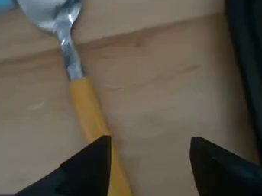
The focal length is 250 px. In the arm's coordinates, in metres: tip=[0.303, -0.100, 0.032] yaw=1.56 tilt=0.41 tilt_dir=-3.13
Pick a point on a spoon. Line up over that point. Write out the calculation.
Spoon: at (80, 96)
Going straight down, the gripper lands at: (149, 141)
Gap right in the image ~ -0.041 m
Gap up in the image ~ 0.028 m
Image right, in the arm's axes = (cos(yaw), sin(yaw)) = (cos(1.56), sin(1.56)) = (0.011, 1.000)
Image up, in the arm's axes = (-sin(yaw), cos(yaw)) = (-1.000, 0.011)
Move = gap right * image right + gap up * image up = -0.041 * (0.011, 1.000) + 0.028 * (-1.000, 0.011) = (-0.028, -0.041) m
Target = tip + move = (0.303, -0.100) + (-0.028, -0.041) = (0.275, -0.141) m
Distance to move = sqrt((-0.028)**2 + (-0.041)**2) = 0.050 m
Lined up to begin with (within 0.02 m)? 0.050 >= 0.02, so no
